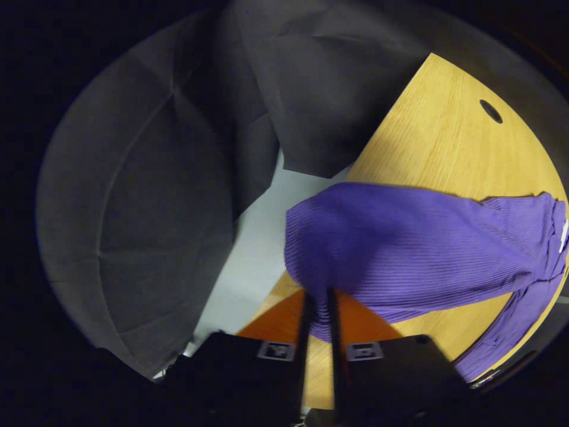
Is point (240, 155) further away from the camera than point (309, 206)?
a. Yes b. No
a
How far is the table at (443, 148) from me, looking through this camera?
a. 218 millimeters b. 114 millimeters
b
Estimate the camera's range to point (351, 334).
a. 111 millimeters b. 68 millimeters c. 42 millimeters d. 26 millimeters
b
Quick one: point (170, 162) nearer the lens than point (251, 212)?
a. No b. Yes
b
Which has the larger distance to the camera, point (403, 111) or point (224, 216)?
a. point (224, 216) b. point (403, 111)
a
Could you work out the distance between the table at (443, 148) and point (170, 162)?
a. 416 millimeters b. 1184 millimeters c. 702 millimeters
a
Any idea how far point (251, 212) is from point (351, 334)?
a. 206 millimeters b. 1371 millimeters c. 729 millimeters d. 387 millimeters
c
